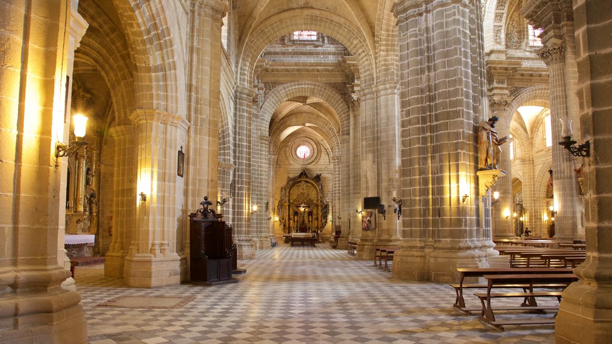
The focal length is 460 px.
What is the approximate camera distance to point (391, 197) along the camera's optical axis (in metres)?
20.3

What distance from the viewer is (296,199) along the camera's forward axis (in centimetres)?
4812

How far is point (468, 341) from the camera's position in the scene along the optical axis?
236 inches

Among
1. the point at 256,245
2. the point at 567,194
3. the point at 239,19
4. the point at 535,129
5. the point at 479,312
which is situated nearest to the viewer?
the point at 479,312

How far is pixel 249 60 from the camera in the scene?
2391 centimetres

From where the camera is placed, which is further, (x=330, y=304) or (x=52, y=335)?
(x=330, y=304)

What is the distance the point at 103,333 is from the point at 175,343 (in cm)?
125

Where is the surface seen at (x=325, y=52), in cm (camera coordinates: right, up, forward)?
(126, 779, 3012)

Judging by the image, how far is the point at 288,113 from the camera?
41.0 m

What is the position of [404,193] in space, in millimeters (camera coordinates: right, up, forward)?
(2825, -623, 13234)

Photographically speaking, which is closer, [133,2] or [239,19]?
[133,2]

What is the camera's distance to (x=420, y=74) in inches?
515

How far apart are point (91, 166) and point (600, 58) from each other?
20302 mm

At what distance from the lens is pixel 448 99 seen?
40.5 ft

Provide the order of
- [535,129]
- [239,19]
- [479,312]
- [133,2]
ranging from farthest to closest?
[535,129] > [239,19] > [133,2] > [479,312]

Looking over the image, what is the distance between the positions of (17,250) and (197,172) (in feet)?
28.2

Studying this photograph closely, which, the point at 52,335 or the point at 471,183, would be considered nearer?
the point at 52,335

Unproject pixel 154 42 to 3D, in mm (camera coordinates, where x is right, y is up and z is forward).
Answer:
(-3770, 3220, 11531)

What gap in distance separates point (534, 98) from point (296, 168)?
2651cm

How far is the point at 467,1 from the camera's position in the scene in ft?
41.6

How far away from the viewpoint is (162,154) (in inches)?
466

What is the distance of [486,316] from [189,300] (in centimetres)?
561

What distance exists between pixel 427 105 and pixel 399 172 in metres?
7.58
